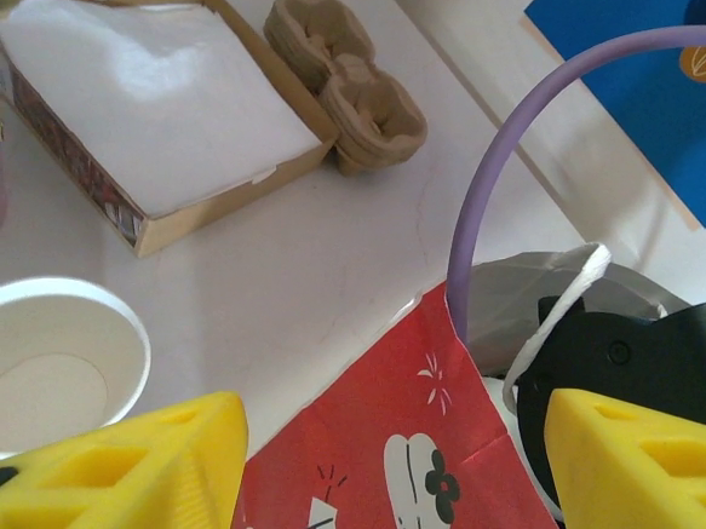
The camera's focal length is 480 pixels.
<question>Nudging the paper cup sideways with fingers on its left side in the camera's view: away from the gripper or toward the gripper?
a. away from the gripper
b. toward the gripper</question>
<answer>b</answer>
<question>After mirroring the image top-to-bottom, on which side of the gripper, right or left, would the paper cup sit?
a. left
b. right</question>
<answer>a</answer>
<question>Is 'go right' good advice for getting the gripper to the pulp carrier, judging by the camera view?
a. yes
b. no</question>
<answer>b</answer>
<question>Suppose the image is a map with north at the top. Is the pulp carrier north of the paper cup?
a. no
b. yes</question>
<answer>b</answer>
